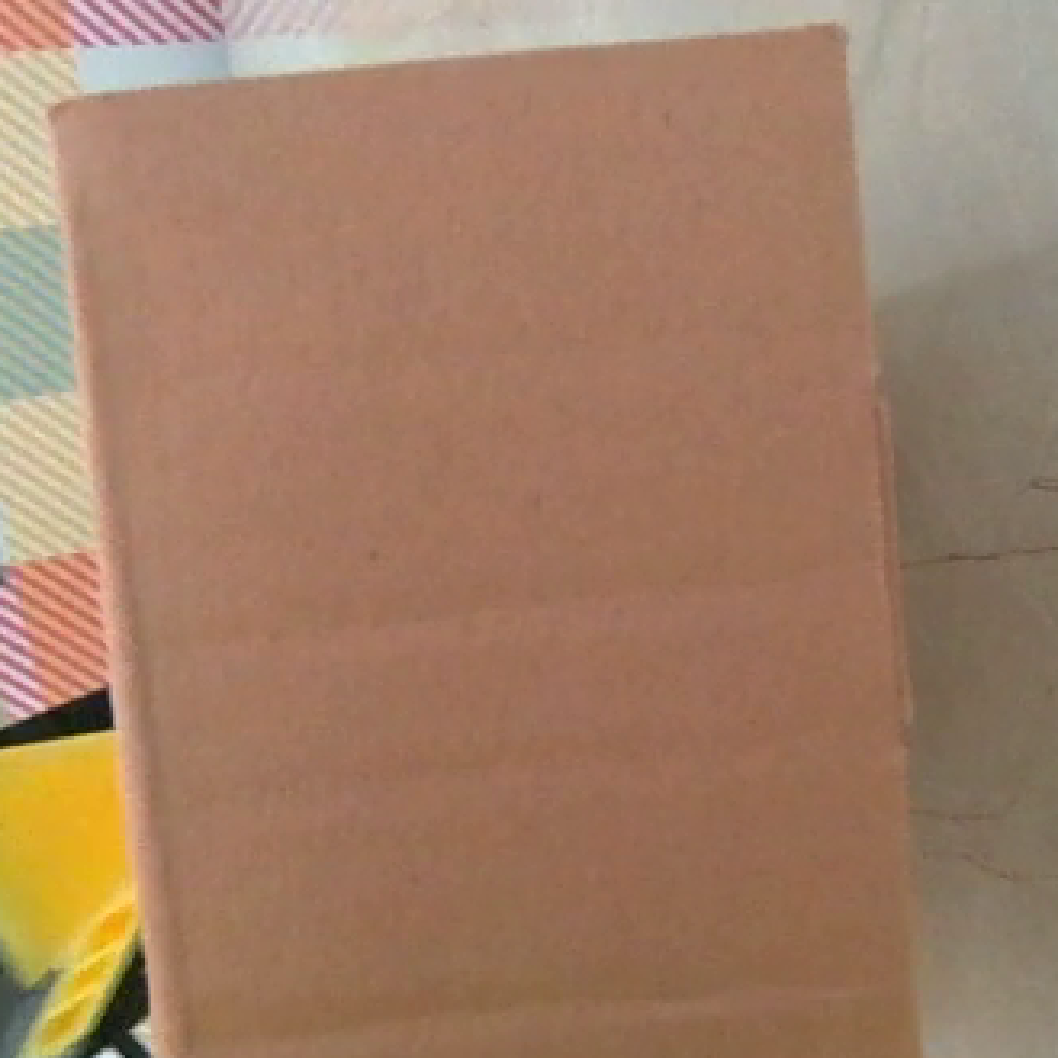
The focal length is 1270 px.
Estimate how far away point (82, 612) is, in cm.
71.1
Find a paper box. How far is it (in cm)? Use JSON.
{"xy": [477, 358], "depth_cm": 6.4}
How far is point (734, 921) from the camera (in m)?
0.066
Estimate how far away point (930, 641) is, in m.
0.149
